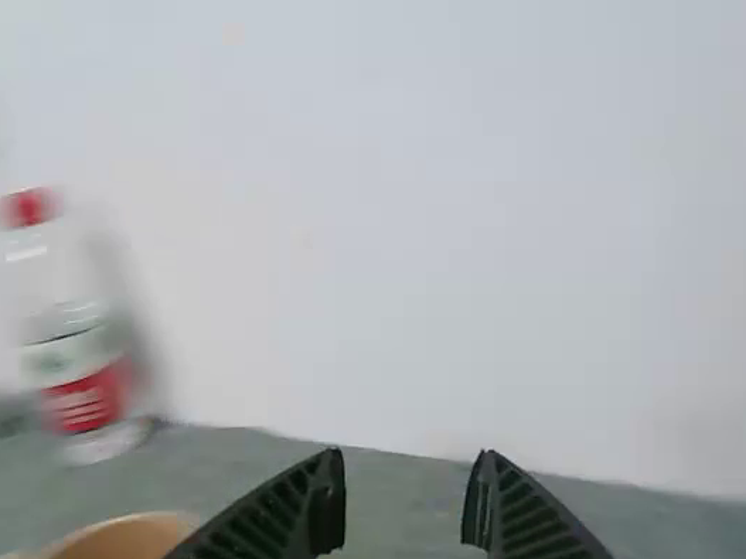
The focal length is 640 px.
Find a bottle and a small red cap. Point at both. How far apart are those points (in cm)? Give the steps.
Bottle: pixel (79, 374), depth ≈ 53.4 cm
Small red cap: pixel (33, 205), depth ≈ 49.1 cm
Difference in the image plane ≈ 13.2 cm
Depth difference = 53.4 - 49.1 = 4.3 cm
Straight-line distance = sqrt(difference in the image plane^2 + depth difference^2) = sqrt(13.2^2 + 4.3^2) = 13.9 cm
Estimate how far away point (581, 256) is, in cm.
41.4
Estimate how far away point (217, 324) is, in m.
0.570
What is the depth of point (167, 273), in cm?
56.0
